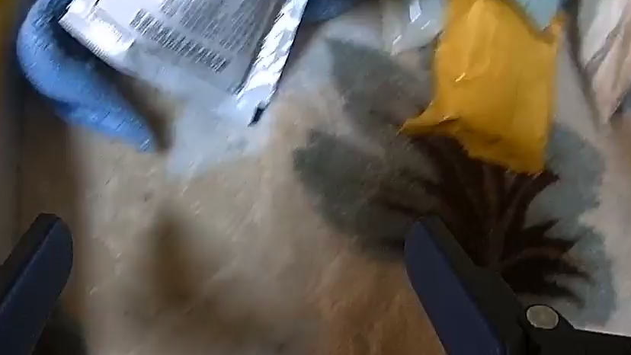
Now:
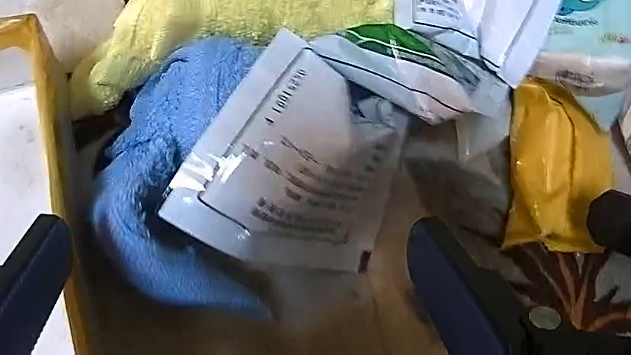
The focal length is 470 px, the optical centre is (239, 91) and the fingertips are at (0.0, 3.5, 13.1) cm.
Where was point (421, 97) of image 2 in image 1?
out of view
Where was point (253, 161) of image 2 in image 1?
out of view
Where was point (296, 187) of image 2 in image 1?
[170, 4]
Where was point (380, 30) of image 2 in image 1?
out of view
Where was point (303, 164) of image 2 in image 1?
out of view
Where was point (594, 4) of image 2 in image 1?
out of view
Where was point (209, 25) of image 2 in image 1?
out of view
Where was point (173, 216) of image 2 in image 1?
[69, 24]
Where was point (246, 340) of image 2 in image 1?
[134, 170]
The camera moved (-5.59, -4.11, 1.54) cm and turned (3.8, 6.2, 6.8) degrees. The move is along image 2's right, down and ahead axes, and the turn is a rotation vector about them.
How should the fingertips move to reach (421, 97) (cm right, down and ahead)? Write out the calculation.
Same point in image 1: out of view, so can't triangulate
Depth ≈ 14.2 cm
Right of the camera ≈ 5.8 cm
Down from the camera ≈ 0.2 cm
Offset = (right, down, depth) - fingertips = (5.8, 0.2, 14.2) - (0.0, 3.5, 13.1) = (5.8, -3.3, 1.1) cm
Would closing now pinch that exact spot? no
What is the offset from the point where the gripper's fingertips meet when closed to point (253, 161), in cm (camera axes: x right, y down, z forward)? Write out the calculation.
Same point in image 1: out of view, so can't triangulate
Depth ≈ 12.9 cm
Right of the camera = (x - centre x) × depth / focal length = (253 - 239) × 12.9 / 470 = 0.4 cm
Down from the camera = (y - centre y) × depth / focal length = (161 - 91) × 12.9 / 470 = 1.9 cm
Offset = (right, down, depth) - fingertips = (0.4, 1.9, 12.9) - (0.0, 3.5, 13.1) = (0.4, -1.6, -0.2) cm
Would closing now pinch that exact spot? maybe
